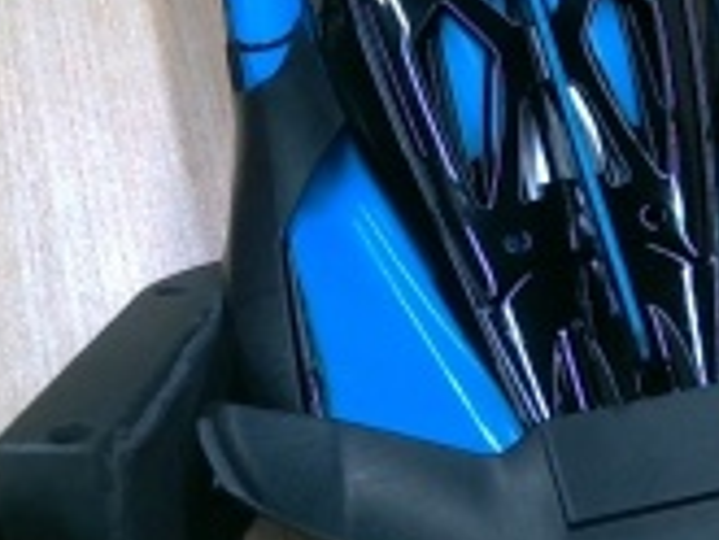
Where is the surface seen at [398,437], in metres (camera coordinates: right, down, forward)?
(0.003, 0.012, 0.069)

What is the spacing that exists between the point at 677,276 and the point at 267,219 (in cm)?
3.5

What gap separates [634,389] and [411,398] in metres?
0.017

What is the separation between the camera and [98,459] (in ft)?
0.213

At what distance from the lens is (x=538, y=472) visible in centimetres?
6.6

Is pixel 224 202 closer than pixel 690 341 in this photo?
No

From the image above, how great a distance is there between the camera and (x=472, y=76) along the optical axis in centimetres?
8.1

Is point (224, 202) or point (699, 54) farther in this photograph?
point (224, 202)

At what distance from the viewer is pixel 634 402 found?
6.8cm

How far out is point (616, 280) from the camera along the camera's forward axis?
0.074 meters

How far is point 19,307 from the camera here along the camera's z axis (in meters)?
0.120

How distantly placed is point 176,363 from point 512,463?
0.027 meters

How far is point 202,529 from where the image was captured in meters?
0.079

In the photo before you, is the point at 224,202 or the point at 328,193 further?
the point at 224,202

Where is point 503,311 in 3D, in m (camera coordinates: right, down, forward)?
(0.012, 0.003, 0.075)

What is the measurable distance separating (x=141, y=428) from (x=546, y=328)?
3.1 cm

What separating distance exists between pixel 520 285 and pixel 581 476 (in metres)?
0.017

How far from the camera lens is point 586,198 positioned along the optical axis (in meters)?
0.076

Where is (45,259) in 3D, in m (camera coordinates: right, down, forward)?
(-0.038, -0.001, 0.123)

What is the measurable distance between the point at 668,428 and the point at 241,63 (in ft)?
0.171

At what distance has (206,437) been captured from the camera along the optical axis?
7.2 centimetres
